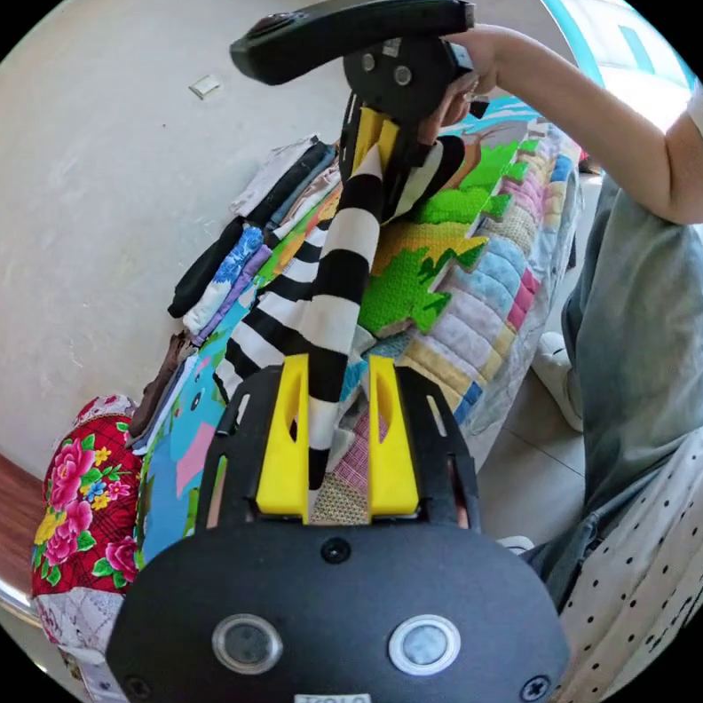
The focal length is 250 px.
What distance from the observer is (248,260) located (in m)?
0.781

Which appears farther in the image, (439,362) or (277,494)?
(439,362)

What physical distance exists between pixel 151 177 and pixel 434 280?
1.309m

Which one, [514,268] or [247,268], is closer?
[514,268]

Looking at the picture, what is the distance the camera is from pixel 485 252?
0.275m

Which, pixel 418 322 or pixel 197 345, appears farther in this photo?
pixel 197 345

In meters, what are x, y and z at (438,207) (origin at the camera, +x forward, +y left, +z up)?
(0.324, -0.131, 0.213)

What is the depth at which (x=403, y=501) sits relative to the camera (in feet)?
0.200

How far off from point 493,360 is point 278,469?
28.9cm

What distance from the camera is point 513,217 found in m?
0.276

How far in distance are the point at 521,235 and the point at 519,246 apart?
0.059 ft

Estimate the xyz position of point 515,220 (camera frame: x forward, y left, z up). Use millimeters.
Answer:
(276, -228, 180)

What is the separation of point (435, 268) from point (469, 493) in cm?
27.0

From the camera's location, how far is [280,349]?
340mm

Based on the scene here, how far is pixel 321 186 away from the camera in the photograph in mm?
807

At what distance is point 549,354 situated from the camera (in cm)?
65.2

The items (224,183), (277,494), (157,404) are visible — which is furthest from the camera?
(224,183)

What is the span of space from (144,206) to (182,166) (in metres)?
0.256

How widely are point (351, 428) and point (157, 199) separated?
128.7cm

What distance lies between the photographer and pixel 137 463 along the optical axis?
0.641 meters

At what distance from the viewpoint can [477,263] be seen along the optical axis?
274mm

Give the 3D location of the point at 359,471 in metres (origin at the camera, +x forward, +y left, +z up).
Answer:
(0.262, -0.010, -0.135)

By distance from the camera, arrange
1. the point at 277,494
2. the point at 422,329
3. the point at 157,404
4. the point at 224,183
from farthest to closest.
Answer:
the point at 224,183
the point at 157,404
the point at 422,329
the point at 277,494
